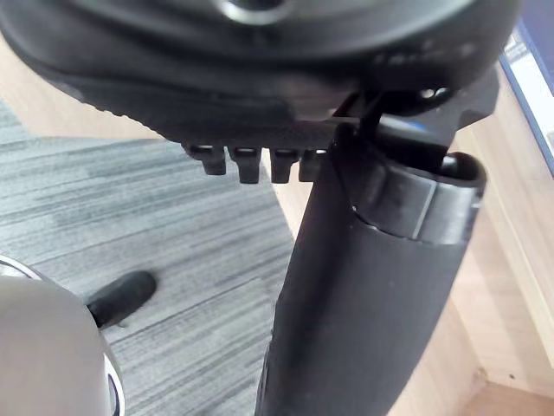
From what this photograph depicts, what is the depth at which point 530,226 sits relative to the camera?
0.877 ft

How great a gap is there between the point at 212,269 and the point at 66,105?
38.5cm

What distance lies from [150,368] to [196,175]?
1.352 feet

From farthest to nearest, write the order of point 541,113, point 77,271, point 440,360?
point 440,360
point 77,271
point 541,113

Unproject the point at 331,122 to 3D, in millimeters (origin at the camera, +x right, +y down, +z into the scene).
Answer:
(11, -25, 64)

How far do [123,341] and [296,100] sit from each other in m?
0.60

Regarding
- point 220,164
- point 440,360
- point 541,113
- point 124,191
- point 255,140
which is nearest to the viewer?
point 255,140

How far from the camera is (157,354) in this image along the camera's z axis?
1.680 feet

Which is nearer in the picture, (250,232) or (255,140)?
(255,140)

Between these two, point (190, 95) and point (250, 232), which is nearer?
point (190, 95)

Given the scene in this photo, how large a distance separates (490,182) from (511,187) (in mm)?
32

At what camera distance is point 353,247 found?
0.04 metres

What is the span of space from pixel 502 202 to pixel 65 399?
37.7 cm

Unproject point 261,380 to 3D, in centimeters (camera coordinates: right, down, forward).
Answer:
(-0.8, 5.0, 8.1)

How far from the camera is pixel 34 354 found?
137 millimetres

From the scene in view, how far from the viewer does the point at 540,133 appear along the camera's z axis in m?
0.31

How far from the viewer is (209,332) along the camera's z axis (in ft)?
1.82

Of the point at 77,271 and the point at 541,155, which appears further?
the point at 77,271

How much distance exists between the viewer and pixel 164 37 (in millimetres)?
37

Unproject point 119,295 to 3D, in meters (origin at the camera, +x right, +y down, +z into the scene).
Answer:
(-0.312, 0.136, 0.482)

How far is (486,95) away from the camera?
6.4cm

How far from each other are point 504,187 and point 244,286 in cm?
50.1

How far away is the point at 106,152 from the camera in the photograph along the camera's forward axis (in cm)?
55.2
